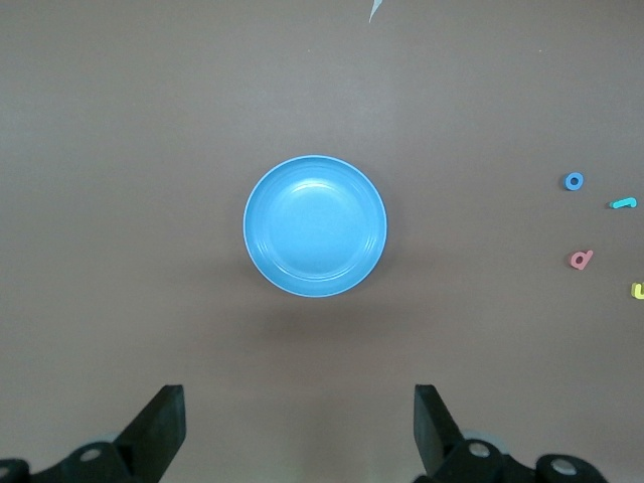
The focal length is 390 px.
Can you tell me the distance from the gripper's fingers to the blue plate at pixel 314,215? 15.7 in
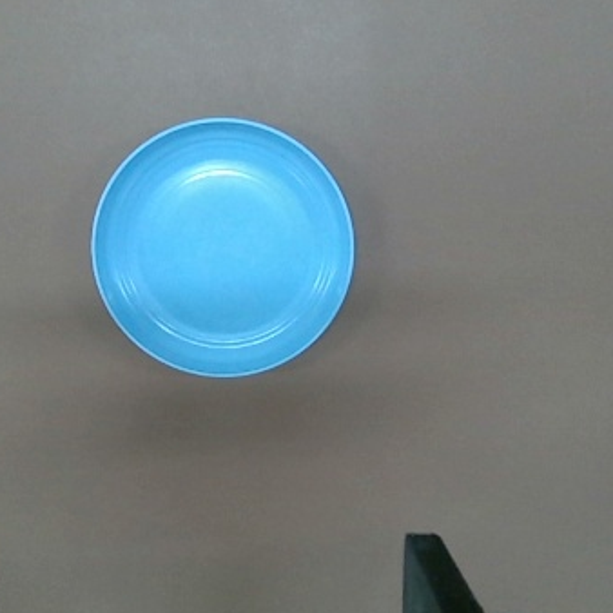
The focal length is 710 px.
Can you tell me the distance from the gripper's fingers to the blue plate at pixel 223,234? 15.4 in
